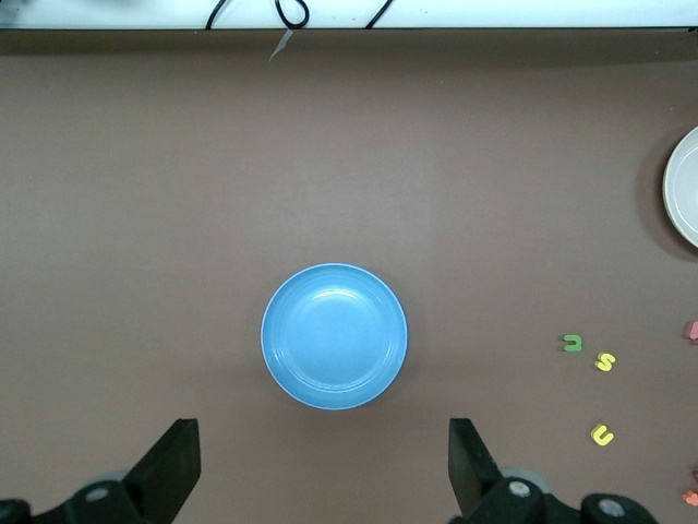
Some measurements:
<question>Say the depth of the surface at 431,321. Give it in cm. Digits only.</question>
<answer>59.3</answer>
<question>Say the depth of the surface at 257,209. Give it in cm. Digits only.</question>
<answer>59.7</answer>
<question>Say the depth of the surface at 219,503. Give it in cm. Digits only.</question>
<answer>58.9</answer>
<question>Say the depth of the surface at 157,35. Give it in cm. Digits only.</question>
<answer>60.3</answer>
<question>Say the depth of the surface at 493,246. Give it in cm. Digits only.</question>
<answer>59.3</answer>
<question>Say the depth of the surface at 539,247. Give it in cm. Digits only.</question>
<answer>59.2</answer>
